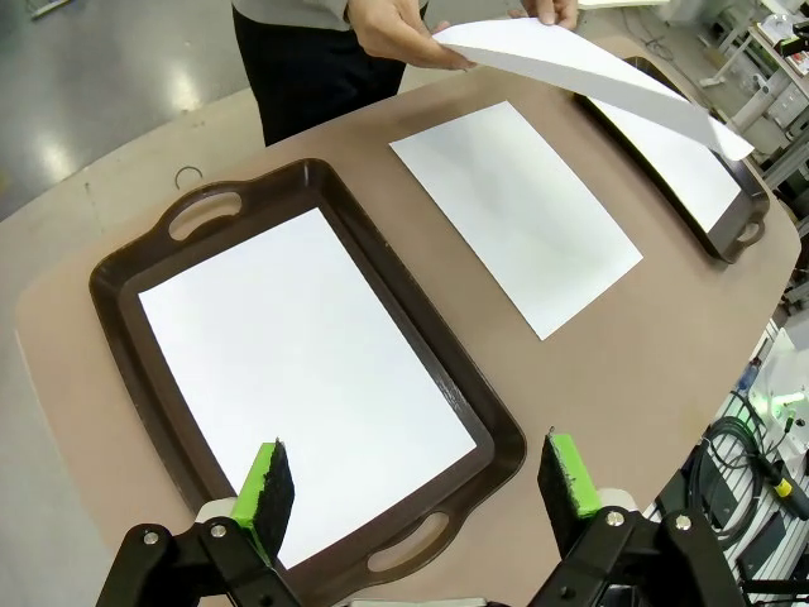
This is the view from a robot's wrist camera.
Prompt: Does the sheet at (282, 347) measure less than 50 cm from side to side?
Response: Yes.

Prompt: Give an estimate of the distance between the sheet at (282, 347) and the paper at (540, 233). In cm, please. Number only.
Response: 32.6

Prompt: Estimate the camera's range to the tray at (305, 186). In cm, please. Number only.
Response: 48.6

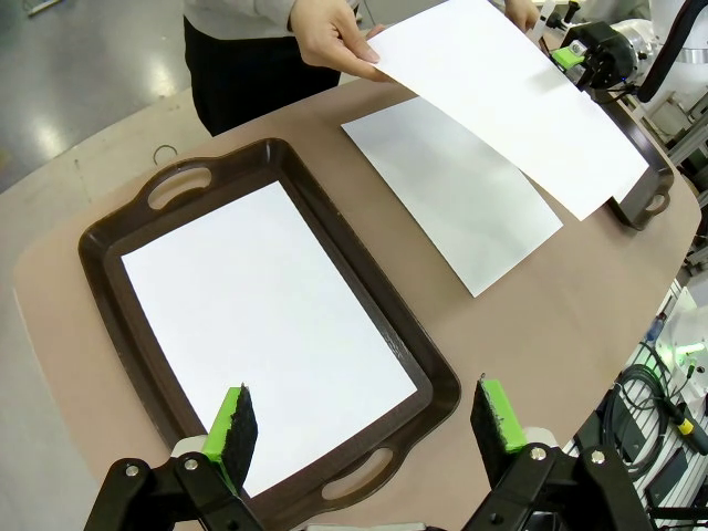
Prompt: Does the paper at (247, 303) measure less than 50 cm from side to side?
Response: Yes.

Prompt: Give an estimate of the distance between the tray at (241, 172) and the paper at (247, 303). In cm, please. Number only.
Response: 16.9

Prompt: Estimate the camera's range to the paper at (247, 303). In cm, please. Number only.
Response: 42.1

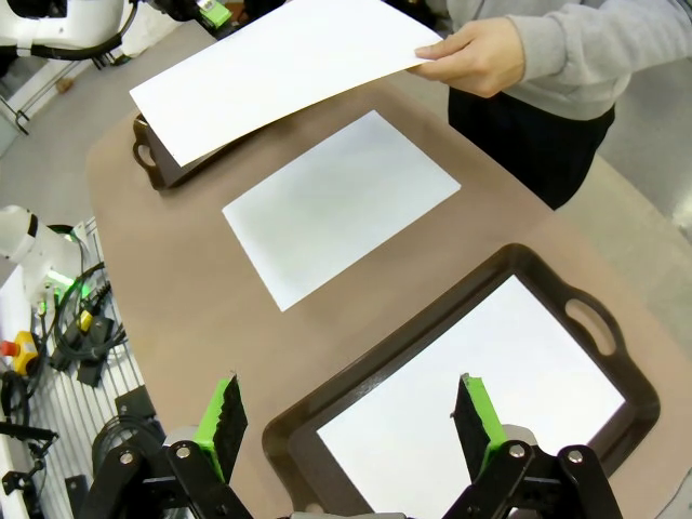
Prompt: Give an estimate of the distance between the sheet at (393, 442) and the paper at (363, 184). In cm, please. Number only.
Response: 35.0

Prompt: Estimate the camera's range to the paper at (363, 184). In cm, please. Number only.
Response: 55.3

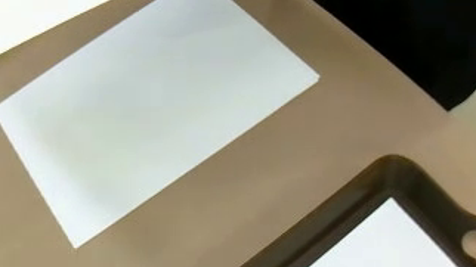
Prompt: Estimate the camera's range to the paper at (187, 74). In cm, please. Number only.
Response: 55.4

